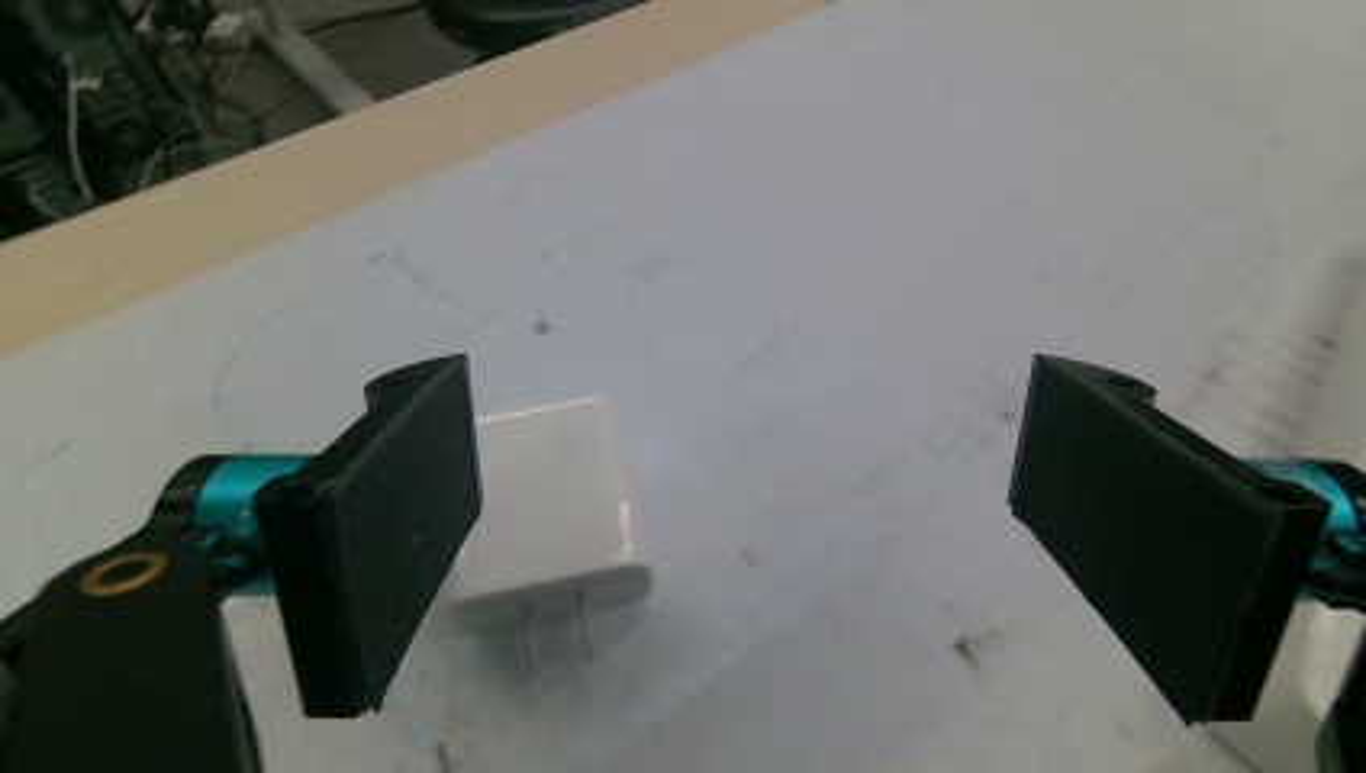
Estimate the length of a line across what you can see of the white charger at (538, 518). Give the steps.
Real size: about 5.3 cm
Edges: (516, 412), (559, 617)
Size in pixels = sqrt((559 - 516)^2 + (617 - 412)^2) = 209 px
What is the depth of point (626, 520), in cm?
16.5
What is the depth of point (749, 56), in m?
0.346
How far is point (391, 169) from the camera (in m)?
0.282
